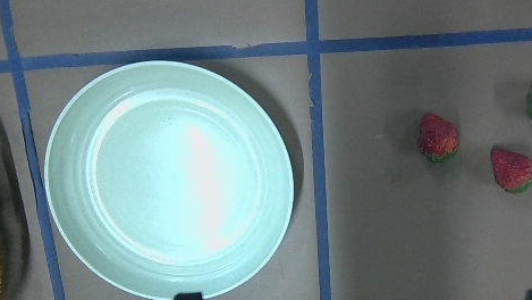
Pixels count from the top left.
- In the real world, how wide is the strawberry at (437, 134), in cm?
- Width-wise, the strawberry at (437, 134) comes in at 3 centimetres.
